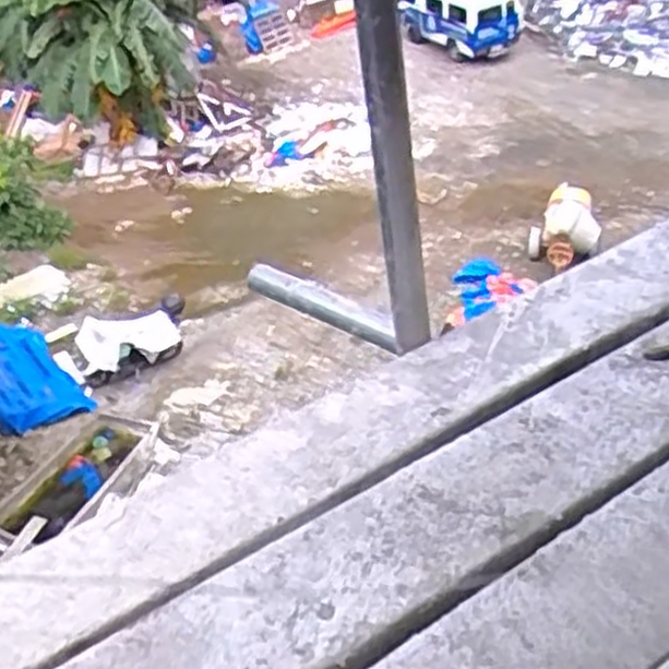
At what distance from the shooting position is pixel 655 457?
0.950m

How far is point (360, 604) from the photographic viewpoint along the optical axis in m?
0.819

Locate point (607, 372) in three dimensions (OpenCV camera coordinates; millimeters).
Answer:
(330, 46, 1063)

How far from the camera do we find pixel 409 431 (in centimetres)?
101.5

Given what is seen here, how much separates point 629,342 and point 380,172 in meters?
0.398

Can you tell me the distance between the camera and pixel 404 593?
827 millimetres

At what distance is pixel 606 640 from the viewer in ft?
2.566

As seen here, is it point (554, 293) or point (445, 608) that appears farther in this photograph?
point (554, 293)

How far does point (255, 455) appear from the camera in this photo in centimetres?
100.1

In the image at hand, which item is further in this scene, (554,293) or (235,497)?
(554,293)

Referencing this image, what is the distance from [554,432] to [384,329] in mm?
378

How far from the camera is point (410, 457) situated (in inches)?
38.28

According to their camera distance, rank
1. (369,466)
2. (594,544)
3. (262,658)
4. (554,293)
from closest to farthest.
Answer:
(262,658) → (594,544) → (369,466) → (554,293)

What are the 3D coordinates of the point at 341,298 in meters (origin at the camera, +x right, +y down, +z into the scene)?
(0.010, -0.056, 1.356)

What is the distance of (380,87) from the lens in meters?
0.948

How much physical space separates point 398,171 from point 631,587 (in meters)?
0.501

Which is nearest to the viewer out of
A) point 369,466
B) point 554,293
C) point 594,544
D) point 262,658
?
point 262,658

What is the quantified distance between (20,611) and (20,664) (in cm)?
6.2

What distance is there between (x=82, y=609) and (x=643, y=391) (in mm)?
664

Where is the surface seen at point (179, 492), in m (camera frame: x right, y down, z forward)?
(-0.174, 0.177, 0.984)

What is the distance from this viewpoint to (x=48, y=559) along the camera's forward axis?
0.920 meters

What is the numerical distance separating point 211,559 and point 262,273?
65.9 centimetres

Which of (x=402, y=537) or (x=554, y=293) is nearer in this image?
(x=402, y=537)
